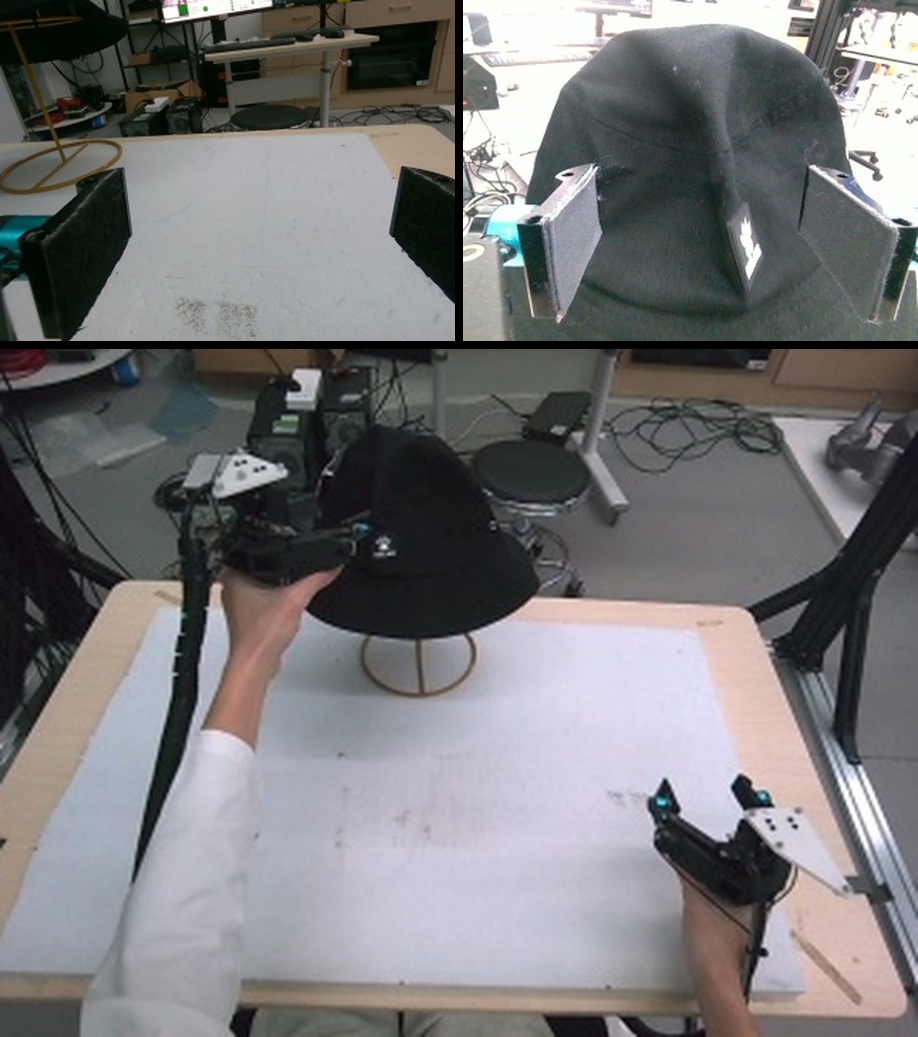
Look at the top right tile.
**Tell me the distance between the camera and the hat at x=689, y=142. Report lengths in cm.**
16.0 centimeters

**Which is closer to where the photo was taken from, point x=543, y=47 or point x=663, y=188?**
point x=663, y=188

**whats closer to the camera point x=851, y=283 or point x=697, y=110**
point x=851, y=283

**I'd like the distance from the camera to point x=740, y=83. Report lengths in cm.**
17.4 centimeters

**Distance of point x=818, y=136 from the lens (cm)?**
19.9 centimeters

**Tell me if point x=705, y=61 is nearer to the camera than 7 centimeters. Reply YES or NO.**
NO

